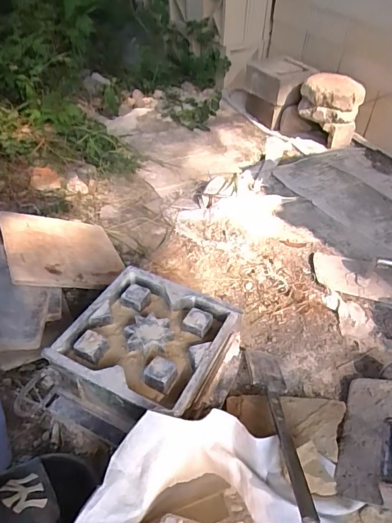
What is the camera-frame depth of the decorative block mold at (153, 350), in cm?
65.0
